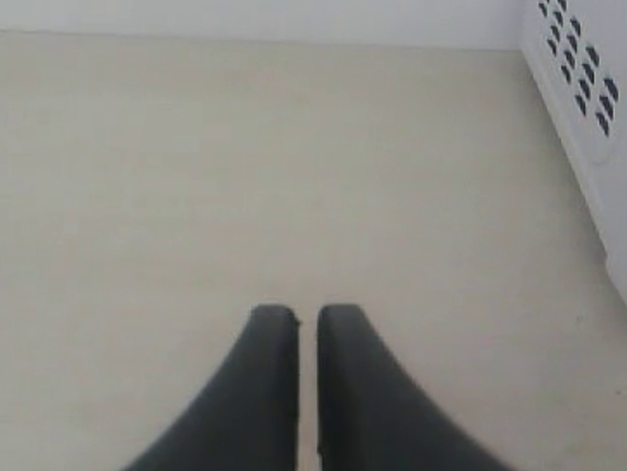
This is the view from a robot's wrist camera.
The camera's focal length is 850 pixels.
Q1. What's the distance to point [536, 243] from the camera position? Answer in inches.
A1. 17.8 in.

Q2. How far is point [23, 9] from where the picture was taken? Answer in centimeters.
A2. 63.2 cm.

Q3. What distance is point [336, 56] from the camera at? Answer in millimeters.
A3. 628 mm.

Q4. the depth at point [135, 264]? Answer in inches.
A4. 16.4 in.

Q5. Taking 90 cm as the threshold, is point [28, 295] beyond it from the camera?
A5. No.

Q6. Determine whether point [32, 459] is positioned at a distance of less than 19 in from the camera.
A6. Yes.

